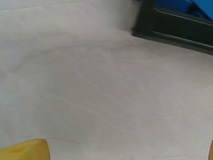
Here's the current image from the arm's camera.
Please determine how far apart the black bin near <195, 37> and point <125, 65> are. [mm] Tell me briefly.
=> The vector from the black bin near <195, 37> to point <125, 65> has a length of 66 mm.
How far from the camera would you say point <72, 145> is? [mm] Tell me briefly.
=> In camera coordinates, point <72, 145> has a depth of 169 mm.
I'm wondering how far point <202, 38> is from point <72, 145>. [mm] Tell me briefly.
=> Point <202, 38> lies at a distance from point <72, 145> of about 137 mm.
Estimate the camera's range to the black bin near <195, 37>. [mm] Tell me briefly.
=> From the viewpoint of this photo, the black bin near <195, 37> is 171 mm away.
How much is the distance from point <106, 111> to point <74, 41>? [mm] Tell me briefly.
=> Point <74, 41> lies at a distance from point <106, 111> of about 68 mm.
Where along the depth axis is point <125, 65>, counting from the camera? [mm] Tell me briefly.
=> Seen from the camera, point <125, 65> lies at a depth of 194 mm.
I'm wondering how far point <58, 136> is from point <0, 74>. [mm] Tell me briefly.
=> The Euclidean distance from point <0, 74> to point <58, 136> measures 66 mm.
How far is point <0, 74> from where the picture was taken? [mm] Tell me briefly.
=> The camera is separated from point <0, 74> by 175 mm.
